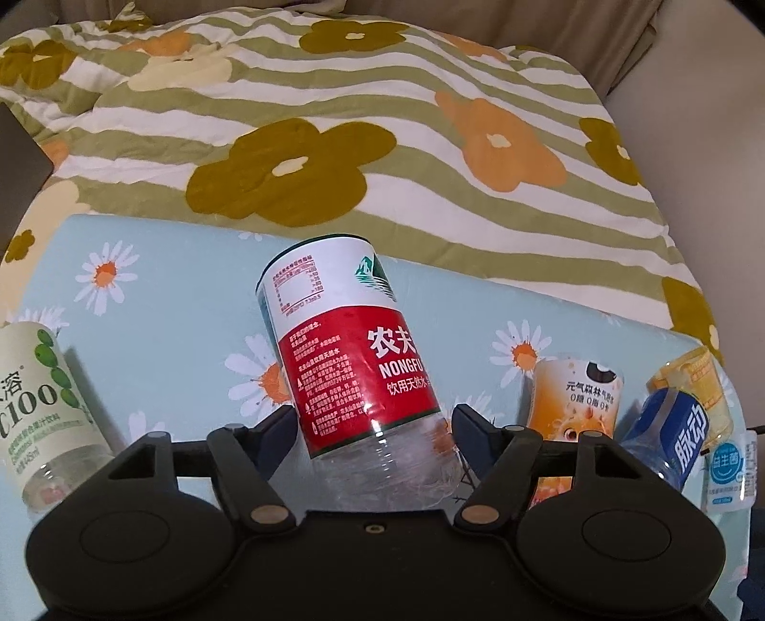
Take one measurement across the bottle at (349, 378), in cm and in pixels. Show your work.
True size ~ 5.7 cm
Endpoints: (290, 395), (421, 359)
Size in pixels = sqrt((421 - 290)**2 + (395 - 359)**2) = 136 px
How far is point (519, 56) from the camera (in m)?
0.808
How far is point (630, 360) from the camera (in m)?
0.236
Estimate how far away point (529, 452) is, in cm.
8.6
